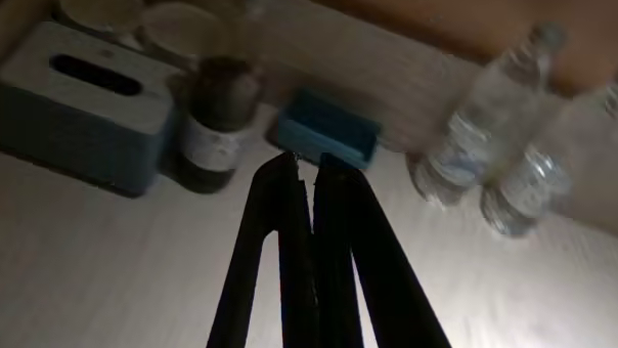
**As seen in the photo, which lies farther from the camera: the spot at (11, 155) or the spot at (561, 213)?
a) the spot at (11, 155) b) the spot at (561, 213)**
b

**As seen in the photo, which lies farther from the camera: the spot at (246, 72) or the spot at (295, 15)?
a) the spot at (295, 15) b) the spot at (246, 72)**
a

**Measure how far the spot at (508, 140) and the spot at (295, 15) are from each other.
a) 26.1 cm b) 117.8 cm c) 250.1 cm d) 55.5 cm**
a

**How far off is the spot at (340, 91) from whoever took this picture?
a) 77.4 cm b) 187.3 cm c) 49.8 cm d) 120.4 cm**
a

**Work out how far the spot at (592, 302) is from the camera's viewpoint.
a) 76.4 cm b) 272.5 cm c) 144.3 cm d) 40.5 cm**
a

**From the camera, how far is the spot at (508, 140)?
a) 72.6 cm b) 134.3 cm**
a

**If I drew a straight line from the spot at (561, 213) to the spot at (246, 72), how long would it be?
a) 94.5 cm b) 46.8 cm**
b

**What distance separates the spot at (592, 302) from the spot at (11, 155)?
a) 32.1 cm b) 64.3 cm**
b

